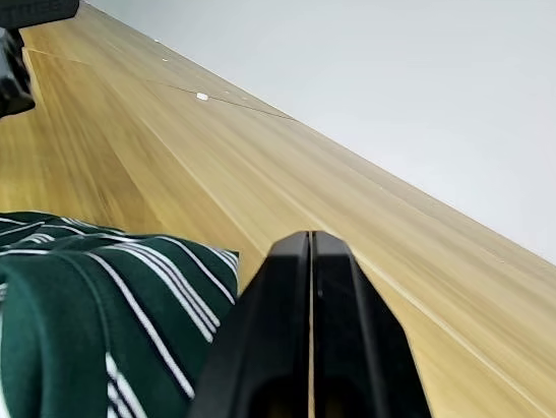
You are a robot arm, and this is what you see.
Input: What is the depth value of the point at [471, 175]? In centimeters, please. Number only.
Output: 63.8
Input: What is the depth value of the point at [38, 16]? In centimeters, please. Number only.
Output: 19.2
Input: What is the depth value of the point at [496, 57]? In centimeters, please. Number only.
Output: 57.5
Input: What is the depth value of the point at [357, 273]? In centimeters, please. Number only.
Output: 7.1
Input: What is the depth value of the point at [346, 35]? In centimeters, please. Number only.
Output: 72.6
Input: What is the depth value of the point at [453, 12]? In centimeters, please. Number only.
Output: 60.1
